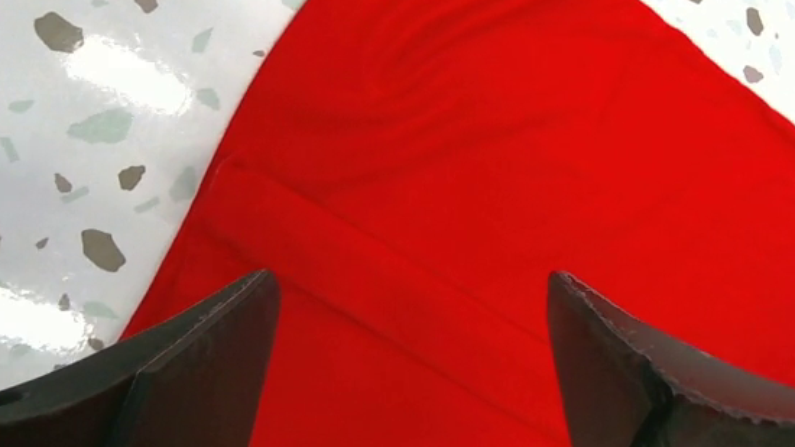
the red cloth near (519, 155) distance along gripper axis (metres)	0.15
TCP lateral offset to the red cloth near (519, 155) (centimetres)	right: 5
